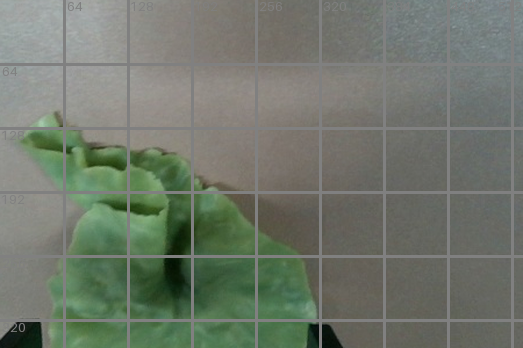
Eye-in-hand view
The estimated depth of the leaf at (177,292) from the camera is nineteen centimetres.
